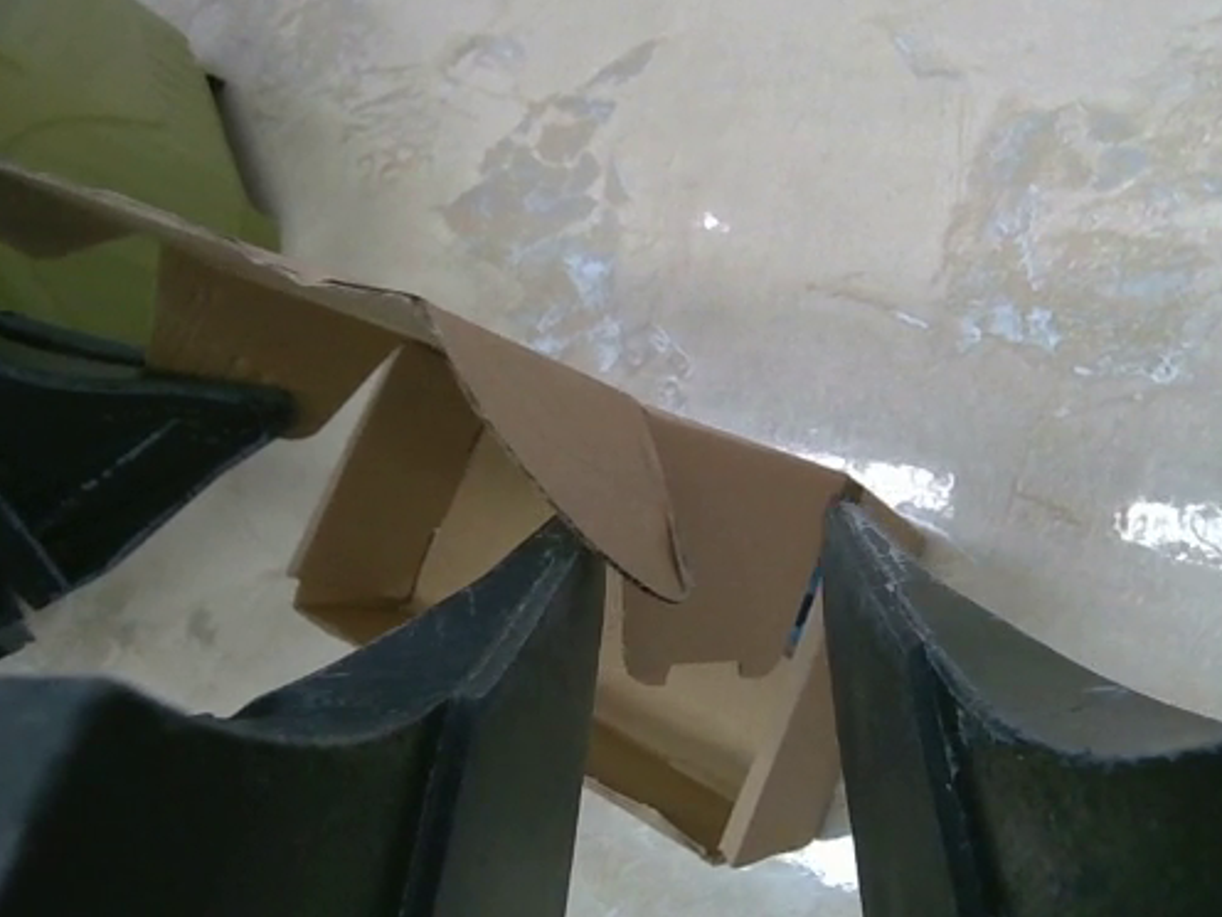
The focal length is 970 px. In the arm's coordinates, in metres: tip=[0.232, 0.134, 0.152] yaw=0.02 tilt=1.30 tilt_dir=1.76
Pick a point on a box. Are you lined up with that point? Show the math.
Box: pixel (715, 740)
Spot straight below the gripper: (976, 634)
Error right in the picture: about -0.078 m
Error up in the picture: about -0.025 m
Picture right, in the arm's axes = (cos(yaw), sin(yaw)) = (cos(0.02), sin(0.02)) = (1.000, 0.020)
Picture up, in the arm's axes = (-sin(yaw), cos(yaw)) = (-0.020, 1.000)
Move = error right * picture right + error up * picture up = -0.078 * (1.000, 0.020) + (-0.025) * (-0.020, 1.000) = (-0.077, -0.027) m
Goal = tip + move = (0.232, 0.134) + (-0.077, -0.027) = (0.155, 0.107) m
Distance to move = sqrt((-0.077)^2 + (-0.027)^2) = 0.082 m
Lined up (within 0.02 m)? 0.082 >= 0.02, so no
